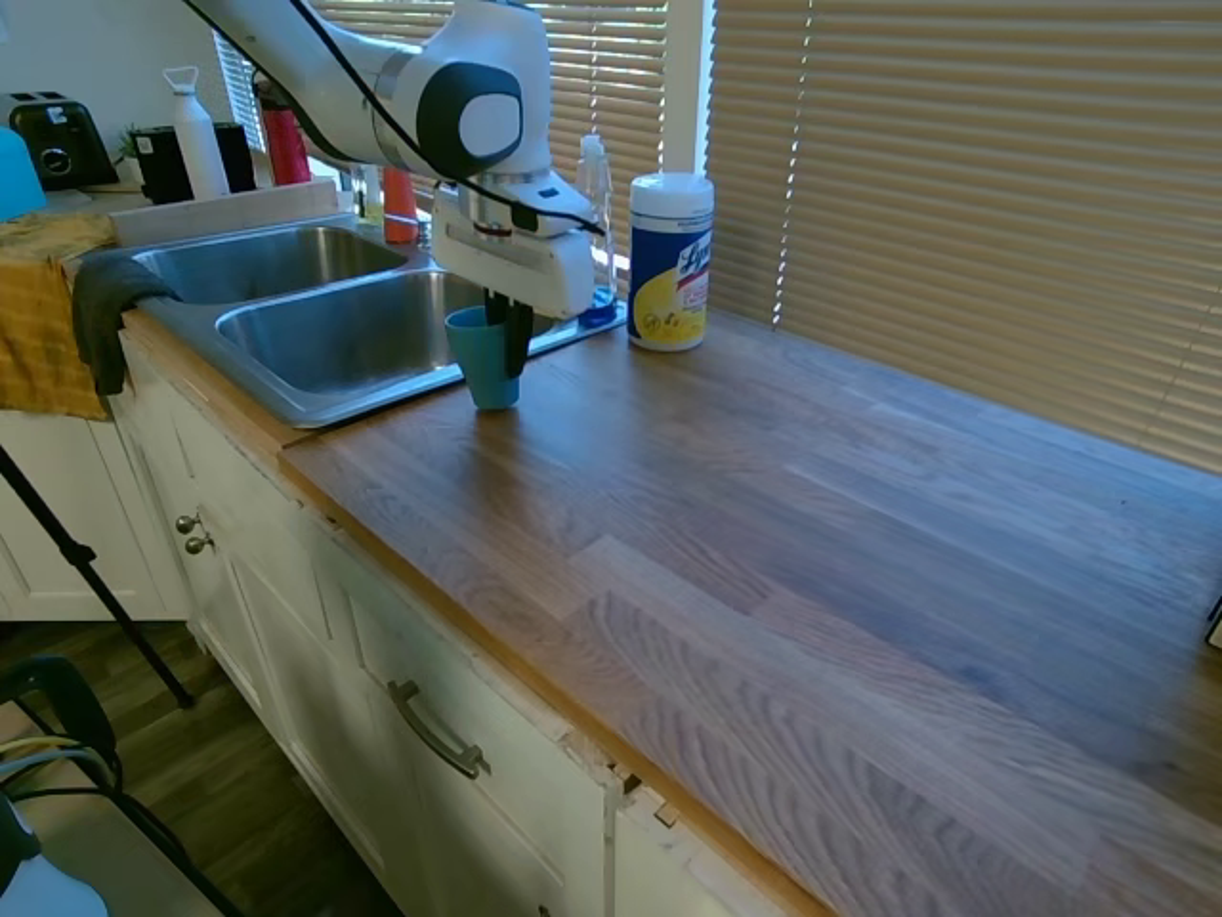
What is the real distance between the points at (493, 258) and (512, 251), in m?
0.03
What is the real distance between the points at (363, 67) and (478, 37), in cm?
9.0
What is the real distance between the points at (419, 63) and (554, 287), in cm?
21.2
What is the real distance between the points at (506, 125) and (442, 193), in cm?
18.9
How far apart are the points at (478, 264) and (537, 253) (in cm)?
8.7
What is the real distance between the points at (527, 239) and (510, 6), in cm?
17.9
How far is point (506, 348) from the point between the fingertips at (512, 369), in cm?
3.2
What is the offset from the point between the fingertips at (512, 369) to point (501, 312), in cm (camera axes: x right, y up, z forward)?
-0.6, 5.3, -4.5
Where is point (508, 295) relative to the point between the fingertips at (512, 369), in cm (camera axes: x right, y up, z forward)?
0.5, 6.7, -6.4
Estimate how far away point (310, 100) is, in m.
0.59
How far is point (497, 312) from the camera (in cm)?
77.4
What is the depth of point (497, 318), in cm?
77.8
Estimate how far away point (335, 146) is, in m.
0.62
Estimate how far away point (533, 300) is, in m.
0.72
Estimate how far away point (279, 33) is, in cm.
54.5
